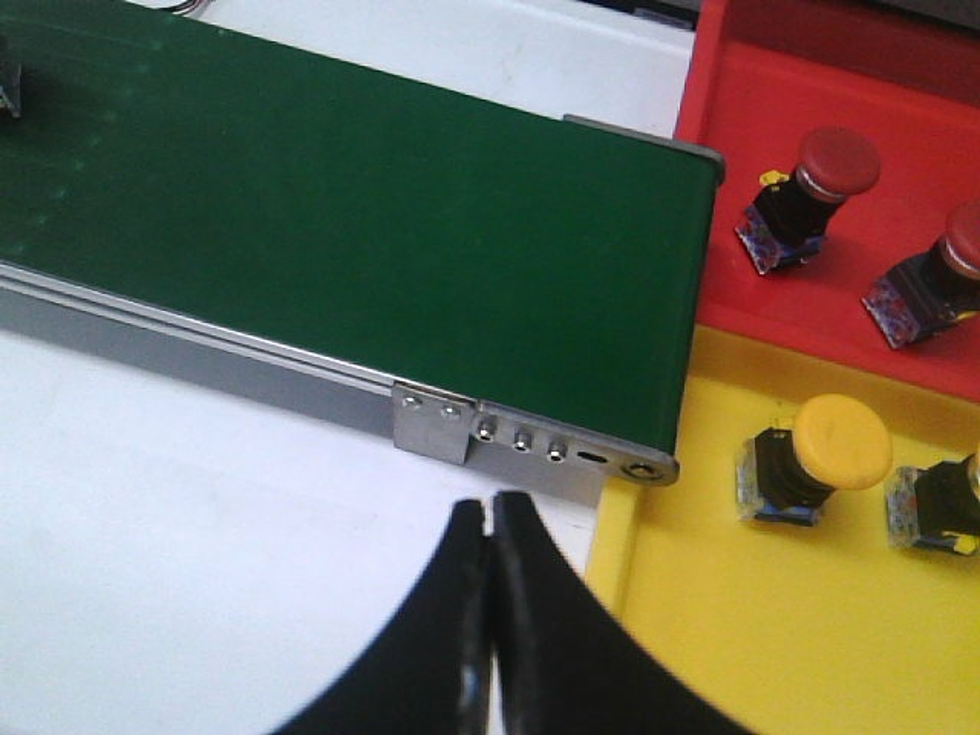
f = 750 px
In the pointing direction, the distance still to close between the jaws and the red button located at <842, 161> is 255 millimeters.
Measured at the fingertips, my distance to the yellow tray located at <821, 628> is 265 millimeters.
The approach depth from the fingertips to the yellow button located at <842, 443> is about 157 millimeters.
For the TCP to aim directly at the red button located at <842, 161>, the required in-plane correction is 157 millimeters right and 30 millimeters up.
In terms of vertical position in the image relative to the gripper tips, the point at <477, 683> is further down.
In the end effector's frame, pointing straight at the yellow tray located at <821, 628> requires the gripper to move down.
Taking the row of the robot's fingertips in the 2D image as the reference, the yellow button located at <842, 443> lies above it.
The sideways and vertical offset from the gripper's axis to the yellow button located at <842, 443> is 130 millimeters right and 62 millimeters down.
